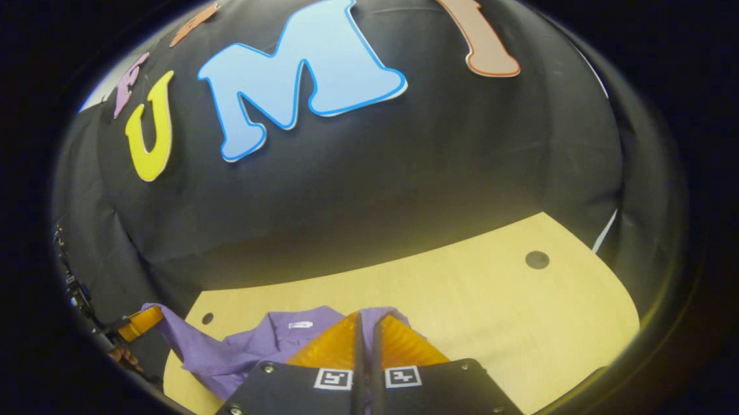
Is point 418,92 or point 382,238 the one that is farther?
point 382,238

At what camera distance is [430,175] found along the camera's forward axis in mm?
343

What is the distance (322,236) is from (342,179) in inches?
5.52

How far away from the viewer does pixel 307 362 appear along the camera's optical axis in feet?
0.216

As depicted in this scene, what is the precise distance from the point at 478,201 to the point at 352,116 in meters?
0.290

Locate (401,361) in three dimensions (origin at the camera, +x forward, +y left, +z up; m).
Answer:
(0.070, -0.015, -0.078)

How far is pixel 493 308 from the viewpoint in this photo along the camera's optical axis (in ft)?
0.833

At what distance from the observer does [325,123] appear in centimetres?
29.4

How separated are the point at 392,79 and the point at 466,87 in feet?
0.408

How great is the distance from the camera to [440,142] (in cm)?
31.5

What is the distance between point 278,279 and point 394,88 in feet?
1.715

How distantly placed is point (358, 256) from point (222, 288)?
472 mm

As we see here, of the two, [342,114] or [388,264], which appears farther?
[388,264]

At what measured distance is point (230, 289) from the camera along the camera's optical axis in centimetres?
49.0

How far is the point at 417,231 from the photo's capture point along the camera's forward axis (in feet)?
1.320

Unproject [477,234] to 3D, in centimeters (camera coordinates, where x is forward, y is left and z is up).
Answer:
(42.0, -24.0, -6.3)

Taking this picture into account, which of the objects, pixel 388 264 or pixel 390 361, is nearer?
pixel 390 361

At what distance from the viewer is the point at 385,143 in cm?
31.3

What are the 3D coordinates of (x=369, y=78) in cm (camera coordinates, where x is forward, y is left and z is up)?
(25.6, -0.1, 21.5)

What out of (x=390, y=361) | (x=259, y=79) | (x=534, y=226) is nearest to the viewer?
(x=390, y=361)

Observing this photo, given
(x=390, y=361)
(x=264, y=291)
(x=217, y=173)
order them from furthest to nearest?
(x=264, y=291) → (x=217, y=173) → (x=390, y=361)

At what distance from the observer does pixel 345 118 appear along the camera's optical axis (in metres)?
0.290

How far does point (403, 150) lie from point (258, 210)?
0.295 metres
